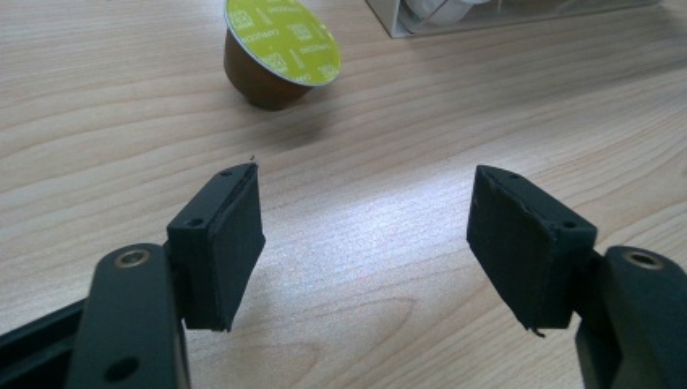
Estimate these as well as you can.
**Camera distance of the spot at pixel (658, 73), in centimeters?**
23.9 cm

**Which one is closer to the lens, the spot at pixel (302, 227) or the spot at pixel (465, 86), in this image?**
the spot at pixel (302, 227)

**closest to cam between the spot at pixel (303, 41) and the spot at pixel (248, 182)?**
the spot at pixel (248, 182)

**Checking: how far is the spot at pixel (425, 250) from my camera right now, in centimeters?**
14.7 cm

